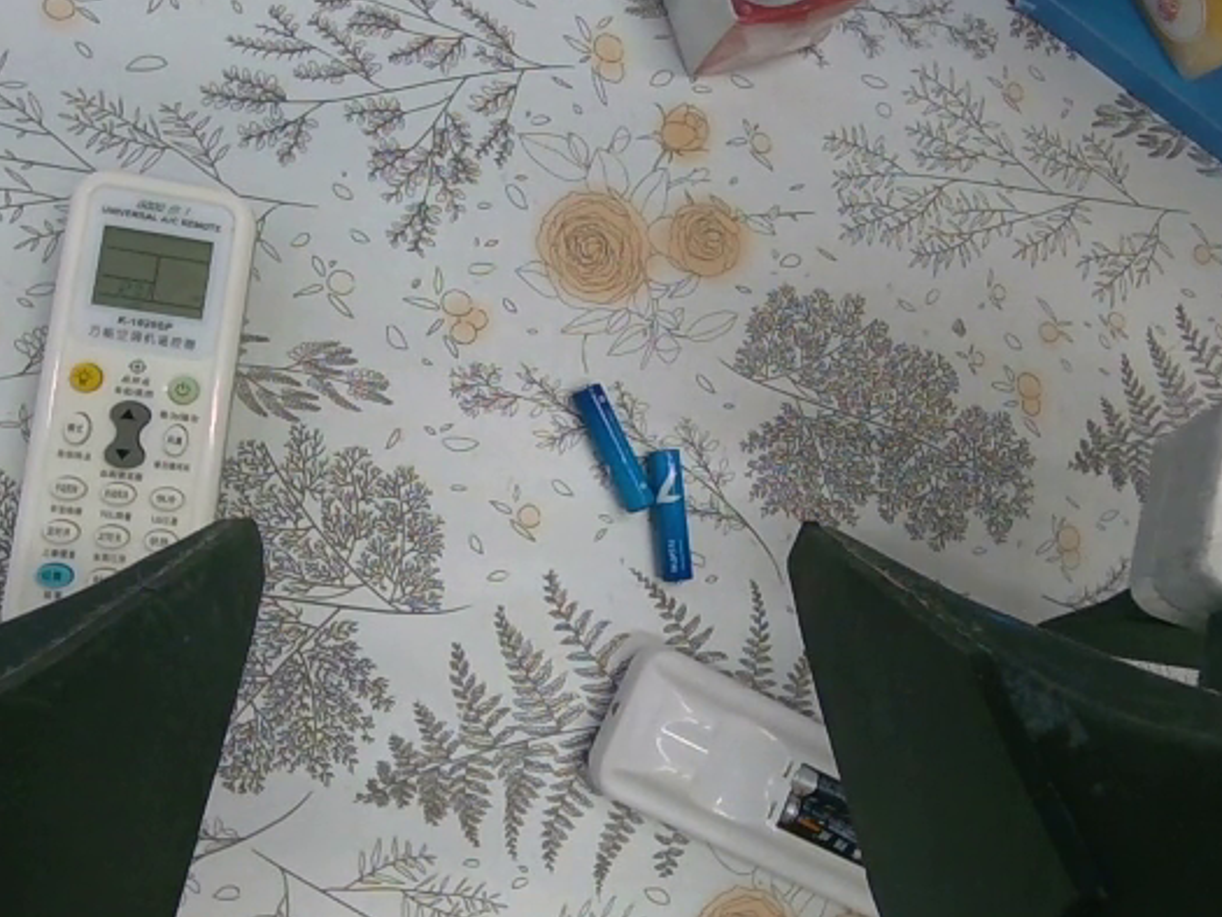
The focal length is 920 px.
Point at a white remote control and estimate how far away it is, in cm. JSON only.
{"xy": [122, 475], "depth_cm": 24.4}
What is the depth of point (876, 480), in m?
0.326
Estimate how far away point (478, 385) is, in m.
0.293
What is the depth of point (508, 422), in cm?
29.4
